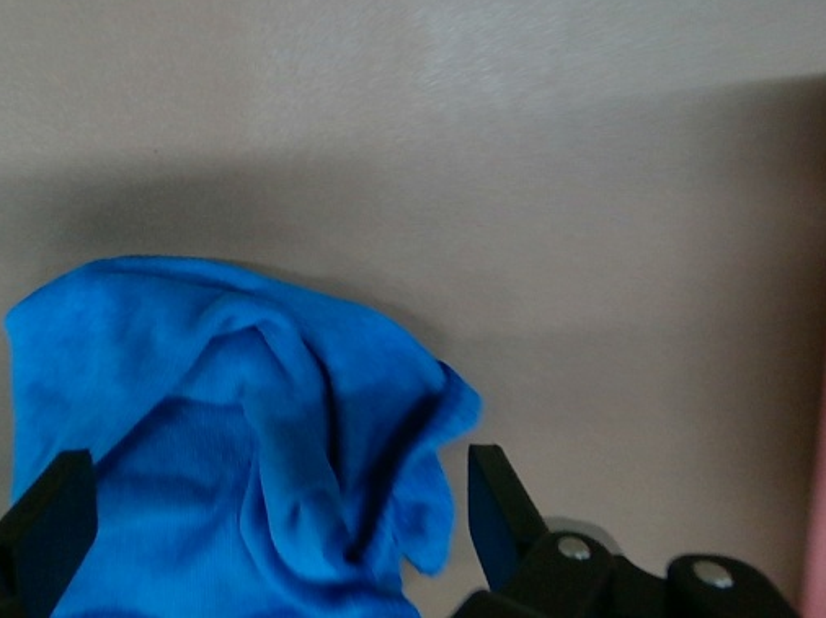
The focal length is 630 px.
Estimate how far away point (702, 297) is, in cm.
20.6
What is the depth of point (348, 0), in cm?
19.0
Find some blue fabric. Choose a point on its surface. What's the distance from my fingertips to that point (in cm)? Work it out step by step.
Where the fingertips would meet: pixel (282, 458), depth ~ 16.4 cm
Blue fabric: pixel (263, 421), depth ~ 18.2 cm
Ahead = object depth - fingertip depth = 18.2 - 16.4 = 1.8 cm
Right of the fingertips ~ -0.7 cm
Down from the fingertips ~ -0.4 cm
Distance = sqrt(ahead**2 + right**2 + down**2) = sqrt(1.8**2 + (-0.7)**2 + (-0.4)**2) = 2.0 cm
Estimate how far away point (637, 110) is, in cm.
19.6
